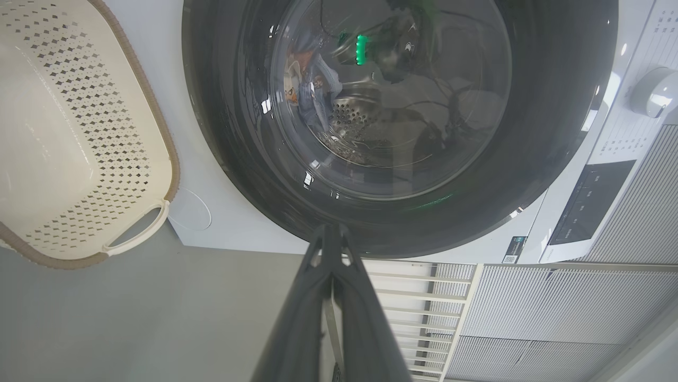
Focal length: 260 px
Q: What distance separates the basket at pixel [172, 159] from the camera?
A: 38.0 cm
Q: Verify: the point at [276, 116] has smaller depth from the camera than the point at [198, 49]. Yes or no?
A: No
Q: Could you estimate how far the point at [496, 211] is from the camera?
A: 32.8 cm
Q: does the point at [613, 78] exceed 20 cm in distance from the camera
Yes or no?
A: Yes
Q: distance camera the point at [384, 227]
A: 37.9 cm
